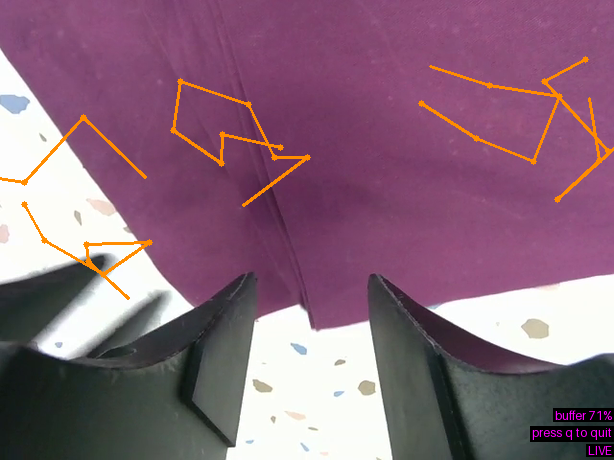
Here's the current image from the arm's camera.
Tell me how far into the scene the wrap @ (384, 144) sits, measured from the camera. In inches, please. 7.0 inches.
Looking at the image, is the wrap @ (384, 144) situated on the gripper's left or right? Right.
